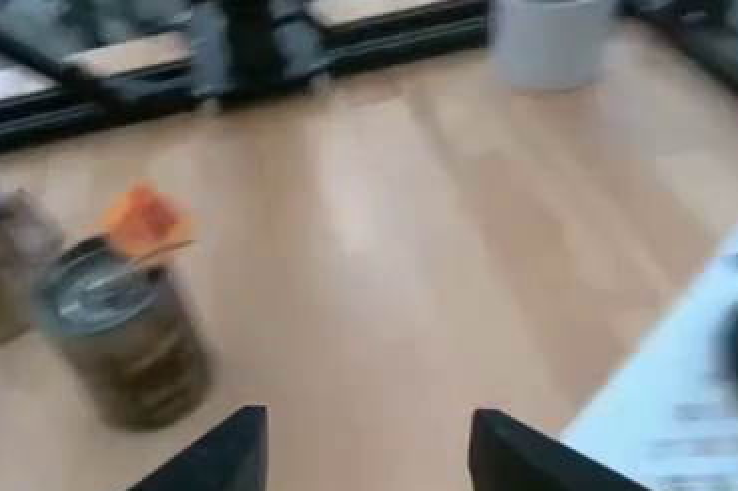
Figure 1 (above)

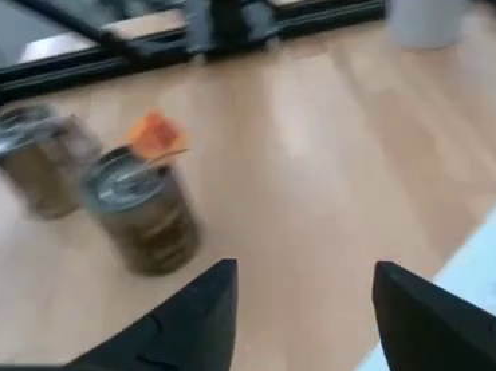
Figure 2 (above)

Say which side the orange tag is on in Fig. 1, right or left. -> left
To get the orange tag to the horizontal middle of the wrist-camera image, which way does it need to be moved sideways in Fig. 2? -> right
